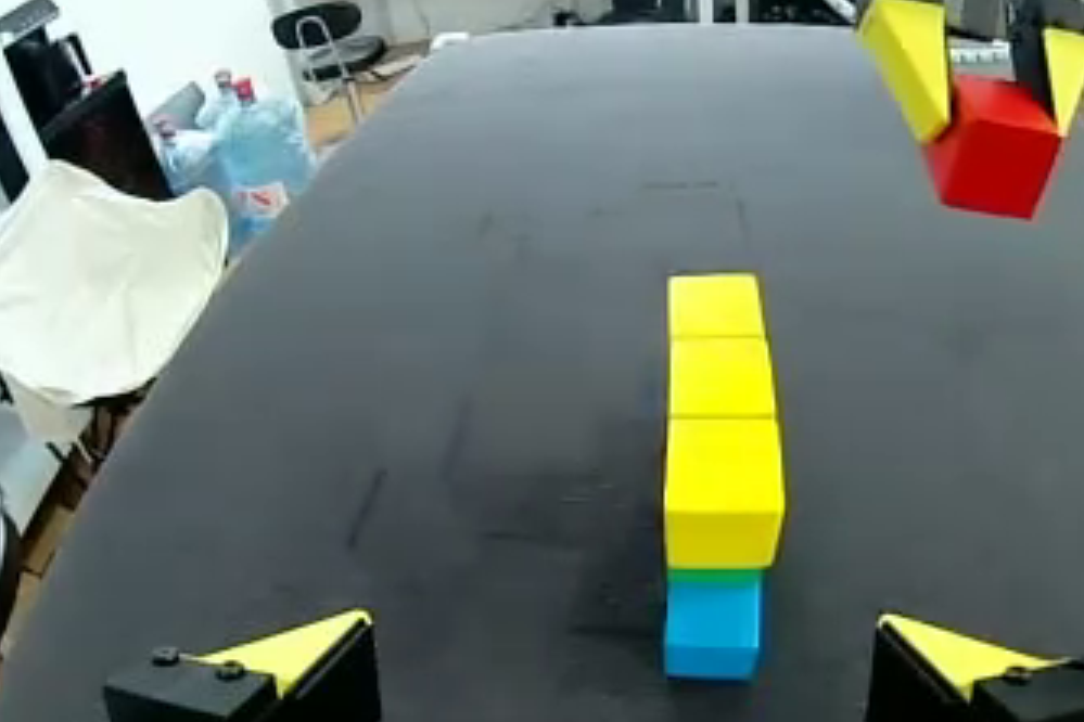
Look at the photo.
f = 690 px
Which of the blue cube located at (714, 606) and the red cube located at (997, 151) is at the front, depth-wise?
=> The red cube
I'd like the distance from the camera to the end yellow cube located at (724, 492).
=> About 174mm
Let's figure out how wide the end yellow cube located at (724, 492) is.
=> About 30mm
